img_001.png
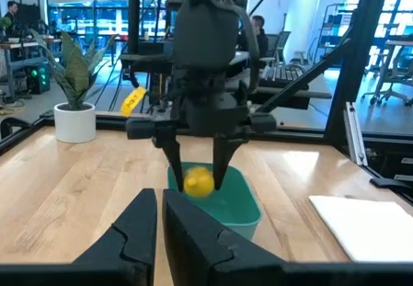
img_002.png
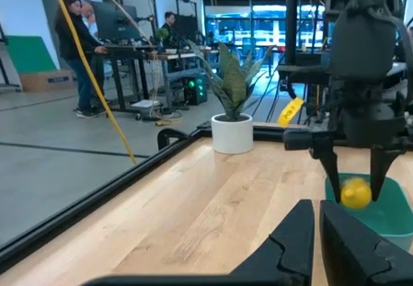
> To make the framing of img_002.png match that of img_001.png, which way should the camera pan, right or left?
right
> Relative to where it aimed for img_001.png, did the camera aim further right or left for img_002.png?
left
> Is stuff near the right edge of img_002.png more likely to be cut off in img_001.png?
no
